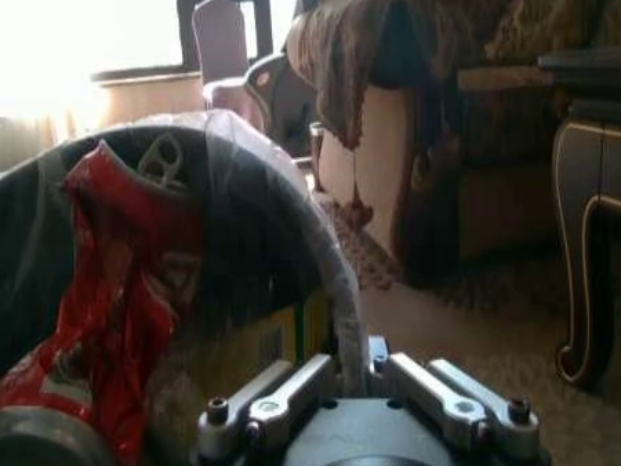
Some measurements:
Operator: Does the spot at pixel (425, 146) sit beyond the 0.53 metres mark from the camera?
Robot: Yes.
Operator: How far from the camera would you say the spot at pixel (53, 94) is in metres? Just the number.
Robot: 3.19
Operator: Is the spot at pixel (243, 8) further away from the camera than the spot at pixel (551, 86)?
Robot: Yes.
